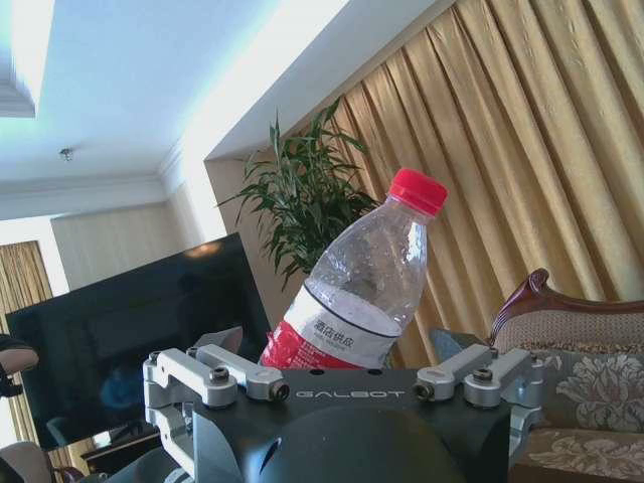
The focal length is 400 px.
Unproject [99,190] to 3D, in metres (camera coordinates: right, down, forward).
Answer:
(-1.840, -0.450, 3.293)

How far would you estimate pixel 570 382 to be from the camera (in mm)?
1311

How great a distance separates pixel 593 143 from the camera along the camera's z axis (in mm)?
1830

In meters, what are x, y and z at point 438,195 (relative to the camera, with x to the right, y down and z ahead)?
(0.068, -0.027, 0.223)

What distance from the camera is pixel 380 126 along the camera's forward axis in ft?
8.74

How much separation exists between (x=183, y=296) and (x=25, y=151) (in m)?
1.36

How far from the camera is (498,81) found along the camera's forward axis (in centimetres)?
208.0

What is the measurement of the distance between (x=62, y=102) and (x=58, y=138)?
0.41m

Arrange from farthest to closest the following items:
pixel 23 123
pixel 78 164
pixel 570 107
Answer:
pixel 78 164, pixel 23 123, pixel 570 107

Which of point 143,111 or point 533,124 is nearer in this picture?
point 533,124

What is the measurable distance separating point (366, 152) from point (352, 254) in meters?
2.63

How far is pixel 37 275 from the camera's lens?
121.38 inches

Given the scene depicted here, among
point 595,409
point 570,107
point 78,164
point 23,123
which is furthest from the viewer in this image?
point 78,164

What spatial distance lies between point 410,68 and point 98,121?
6.479 feet

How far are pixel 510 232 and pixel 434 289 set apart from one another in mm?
604

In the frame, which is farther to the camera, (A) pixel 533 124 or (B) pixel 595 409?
(A) pixel 533 124

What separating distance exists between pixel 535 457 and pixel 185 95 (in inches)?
101.65

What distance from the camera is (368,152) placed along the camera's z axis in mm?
2750

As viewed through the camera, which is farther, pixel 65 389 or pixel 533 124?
pixel 65 389

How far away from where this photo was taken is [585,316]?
4.874 feet

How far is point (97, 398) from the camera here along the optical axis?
2.46 metres

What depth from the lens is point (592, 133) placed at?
1.83 m

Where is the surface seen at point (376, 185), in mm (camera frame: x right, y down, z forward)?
(414, -411, 2770)
